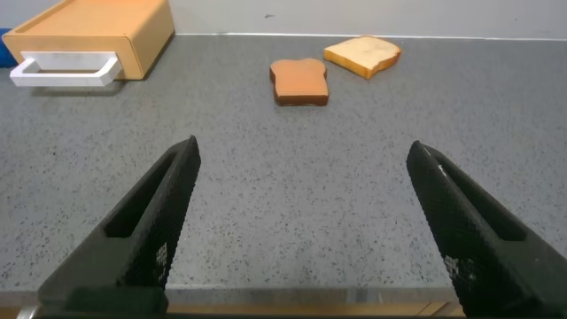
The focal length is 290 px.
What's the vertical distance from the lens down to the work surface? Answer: It's 25.9 centimetres up.
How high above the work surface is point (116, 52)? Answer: It's 5.5 centimetres up.
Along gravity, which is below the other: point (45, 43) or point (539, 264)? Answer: Point (45, 43) is lower.
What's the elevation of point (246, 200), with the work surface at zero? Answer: Its height is 0.0 centimetres.
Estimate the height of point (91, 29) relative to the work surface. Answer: Its height is 7.3 centimetres.
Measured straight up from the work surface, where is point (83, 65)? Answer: Its height is 3.4 centimetres.
